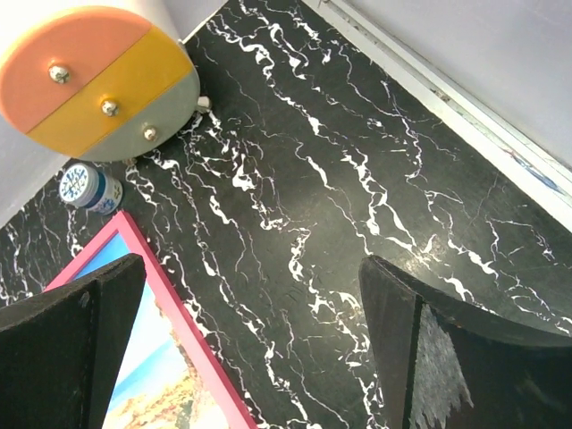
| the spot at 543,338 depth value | 70 mm |
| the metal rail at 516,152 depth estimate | 426 mm |
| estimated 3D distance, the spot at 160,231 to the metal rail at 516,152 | 471 mm |
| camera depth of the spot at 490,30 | 367 mm |
